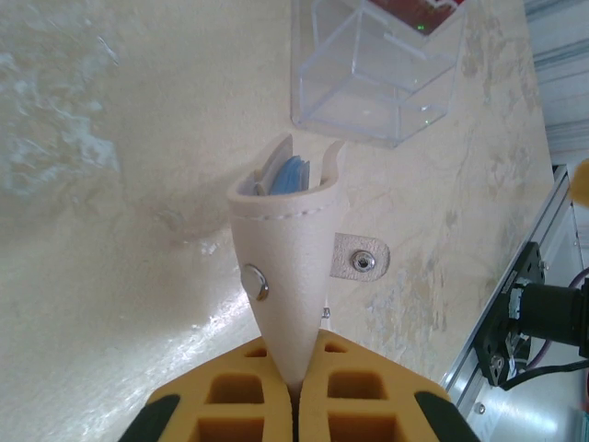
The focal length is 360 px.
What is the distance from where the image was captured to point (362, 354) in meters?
0.08

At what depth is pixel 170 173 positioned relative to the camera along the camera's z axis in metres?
0.17

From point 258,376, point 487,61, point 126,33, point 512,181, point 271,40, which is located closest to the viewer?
point 258,376

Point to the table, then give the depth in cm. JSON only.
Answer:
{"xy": [110, 138], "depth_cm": 15.4}

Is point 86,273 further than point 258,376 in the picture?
Yes

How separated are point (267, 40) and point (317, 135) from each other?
6.4 cm

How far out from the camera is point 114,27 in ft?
0.51

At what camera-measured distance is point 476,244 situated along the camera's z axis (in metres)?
0.38

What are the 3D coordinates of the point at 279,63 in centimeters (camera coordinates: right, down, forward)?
(-0.7, -9.2, 21.2)

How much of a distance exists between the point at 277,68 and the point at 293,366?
0.18 meters

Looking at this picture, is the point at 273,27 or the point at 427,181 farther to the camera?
the point at 427,181

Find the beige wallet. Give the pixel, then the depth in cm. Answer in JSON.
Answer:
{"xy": [285, 267], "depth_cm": 6.0}

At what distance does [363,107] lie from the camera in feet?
0.86

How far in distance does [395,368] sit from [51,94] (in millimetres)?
155

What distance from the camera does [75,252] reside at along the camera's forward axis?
145 mm

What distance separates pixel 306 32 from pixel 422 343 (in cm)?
26.5

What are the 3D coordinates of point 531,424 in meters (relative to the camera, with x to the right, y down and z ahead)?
(0.332, 0.283, 0.490)

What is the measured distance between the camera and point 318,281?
2.53 inches

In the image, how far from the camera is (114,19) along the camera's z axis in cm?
15.4
